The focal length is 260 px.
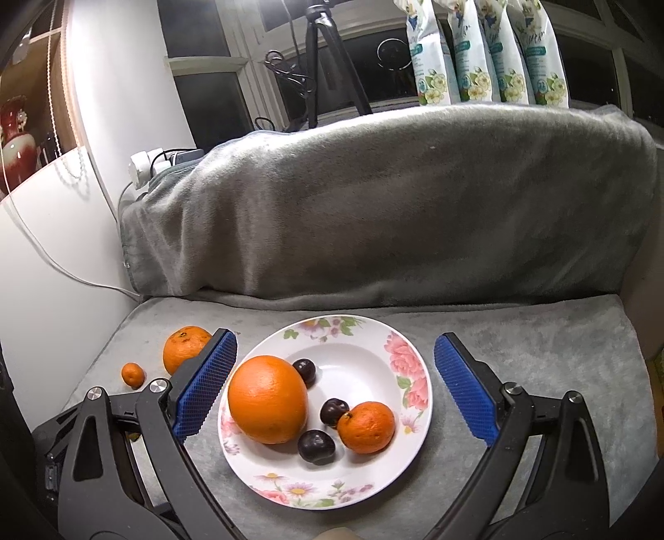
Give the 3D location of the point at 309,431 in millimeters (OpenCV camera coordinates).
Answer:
(-18, 125, 158)

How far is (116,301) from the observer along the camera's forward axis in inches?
15.87

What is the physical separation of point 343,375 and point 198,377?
16.4cm

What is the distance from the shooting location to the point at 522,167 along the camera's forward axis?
0.502 ft

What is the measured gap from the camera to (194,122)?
667 mm

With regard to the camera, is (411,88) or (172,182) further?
(411,88)

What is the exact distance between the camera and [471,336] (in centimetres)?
21.1

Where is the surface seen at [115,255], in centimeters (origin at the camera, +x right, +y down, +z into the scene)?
(-47.7, -1.4, 40.8)

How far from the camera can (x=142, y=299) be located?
439 millimetres

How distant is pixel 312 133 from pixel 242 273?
0.713 feet

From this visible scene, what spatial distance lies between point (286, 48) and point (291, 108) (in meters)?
0.28

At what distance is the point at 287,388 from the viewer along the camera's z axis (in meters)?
0.17

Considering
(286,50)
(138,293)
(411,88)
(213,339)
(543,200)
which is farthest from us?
(411,88)

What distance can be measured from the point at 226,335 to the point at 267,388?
80 mm

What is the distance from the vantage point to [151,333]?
0.35m

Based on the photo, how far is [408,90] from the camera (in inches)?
39.61

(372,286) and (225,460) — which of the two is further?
(372,286)

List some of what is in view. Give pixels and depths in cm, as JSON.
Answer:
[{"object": "grey cloth", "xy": [540, 353], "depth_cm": 16.4}, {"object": "grey blanket", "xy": [374, 200], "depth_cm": 21.4}, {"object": "mandarin", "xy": [366, 427], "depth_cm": 14.0}, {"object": "floral plate", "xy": [409, 374], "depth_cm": 17.9}]
